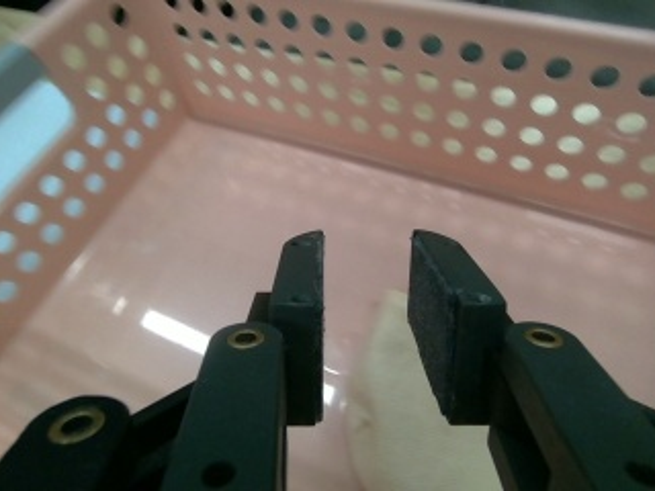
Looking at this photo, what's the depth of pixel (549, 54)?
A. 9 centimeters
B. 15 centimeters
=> B
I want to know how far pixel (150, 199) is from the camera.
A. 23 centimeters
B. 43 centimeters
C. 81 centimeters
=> A
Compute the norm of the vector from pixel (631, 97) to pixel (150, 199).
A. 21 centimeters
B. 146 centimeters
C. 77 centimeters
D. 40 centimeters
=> A
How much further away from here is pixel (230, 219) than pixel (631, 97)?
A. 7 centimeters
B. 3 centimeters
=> A
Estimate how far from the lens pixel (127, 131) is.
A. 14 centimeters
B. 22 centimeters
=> B
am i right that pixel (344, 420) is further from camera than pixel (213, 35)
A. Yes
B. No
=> B
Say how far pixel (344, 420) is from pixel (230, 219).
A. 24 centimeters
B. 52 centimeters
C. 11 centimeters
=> C
